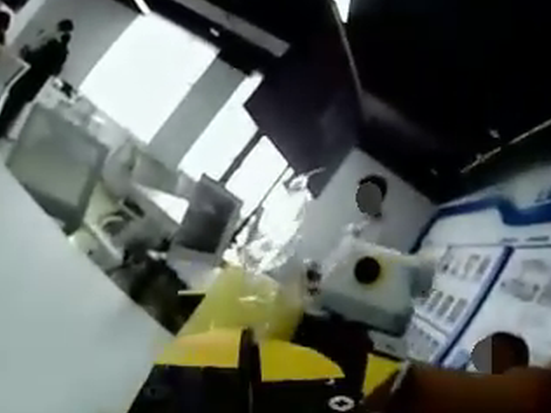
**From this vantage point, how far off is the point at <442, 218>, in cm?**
374.8

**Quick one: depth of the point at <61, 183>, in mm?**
1279

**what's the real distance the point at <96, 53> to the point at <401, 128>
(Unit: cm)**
411.1

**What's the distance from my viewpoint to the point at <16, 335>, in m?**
0.384

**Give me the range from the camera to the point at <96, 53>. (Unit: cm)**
441.4

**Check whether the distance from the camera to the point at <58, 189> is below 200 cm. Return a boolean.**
True

